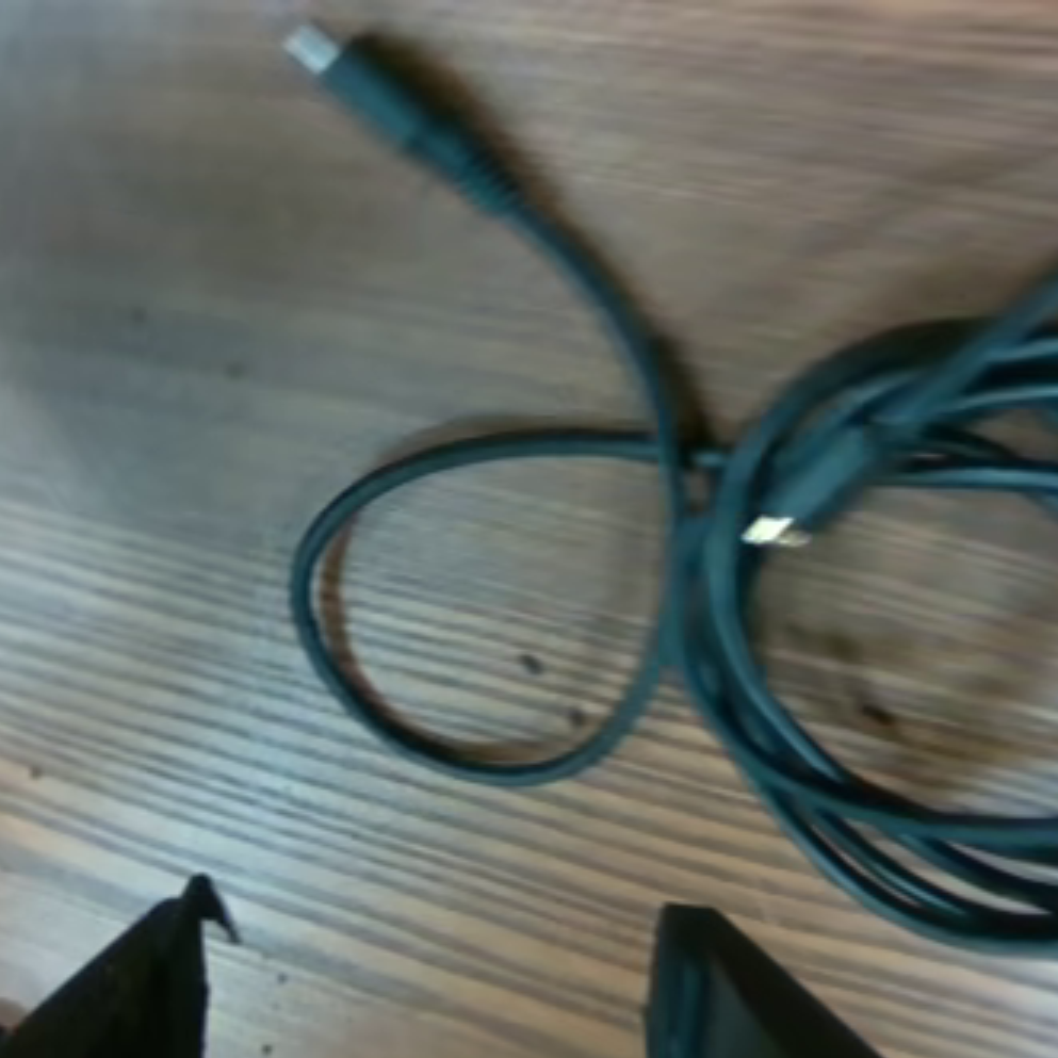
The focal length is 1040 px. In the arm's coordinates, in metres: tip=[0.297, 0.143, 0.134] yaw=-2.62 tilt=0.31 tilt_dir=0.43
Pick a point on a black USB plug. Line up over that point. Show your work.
Black USB plug: at (365, 75)
Spot straight below the gripper: (654, 481)
Gap right in the image ≈ -0.063 m
Gap up in the image ≈ 0.081 m
Image right, in the arm's axes = (cos(yaw), sin(yaw)) = (cos(-2.62), sin(-2.62)) = (-0.867, -0.498)
Image up, in the arm's axes = (-sin(yaw), cos(yaw)) = (0.498, -0.867)
Move = gap right * image right + gap up * image up = -0.063 * (-0.867, -0.498) + 0.081 * (0.498, -0.867) = (0.095, -0.039) m
Goal = tip + move = (0.297, 0.143) + (0.095, -0.039) = (0.392, 0.104) m
Distance to move = sqrt(0.095^2 + (-0.039)^2) = 0.103 m
Lined up before the move (within 0.02 m)? 0.103 >= 0.02, so no
